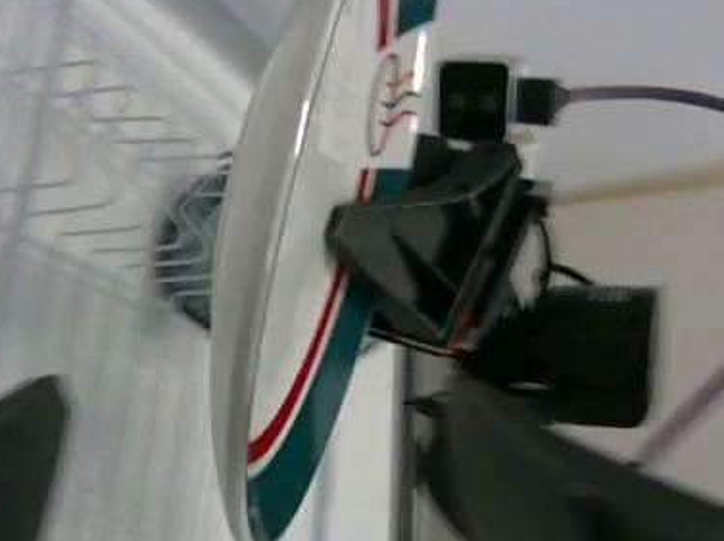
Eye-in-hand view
Input: Locate a small dark teal patterned plate with one point.
Output: (189,244)
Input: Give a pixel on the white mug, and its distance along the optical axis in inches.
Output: white mug not found
